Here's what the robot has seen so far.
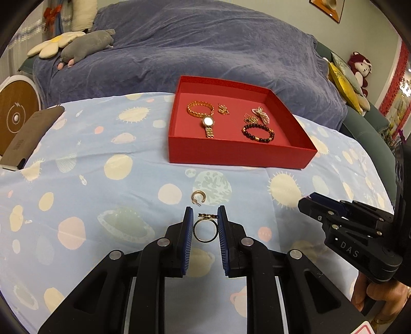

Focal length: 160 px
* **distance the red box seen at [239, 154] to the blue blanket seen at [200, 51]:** 84 cm
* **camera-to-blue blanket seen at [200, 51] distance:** 72 cm
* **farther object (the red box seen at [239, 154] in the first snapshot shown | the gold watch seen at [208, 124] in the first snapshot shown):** the gold watch
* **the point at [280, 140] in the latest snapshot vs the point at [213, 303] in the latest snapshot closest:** the point at [213, 303] in the latest snapshot
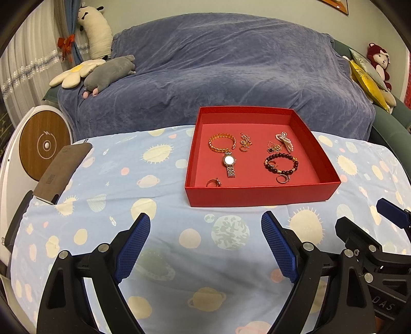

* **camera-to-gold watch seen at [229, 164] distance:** 28 cm
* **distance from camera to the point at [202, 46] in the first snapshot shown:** 79 cm
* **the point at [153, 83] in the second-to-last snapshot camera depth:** 66 cm
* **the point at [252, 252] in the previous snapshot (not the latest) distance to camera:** 7 cm
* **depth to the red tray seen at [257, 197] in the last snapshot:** 21 cm
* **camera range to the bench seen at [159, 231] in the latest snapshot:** 21 cm
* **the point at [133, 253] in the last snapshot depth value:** 7 cm
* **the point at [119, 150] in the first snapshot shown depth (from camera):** 22 cm
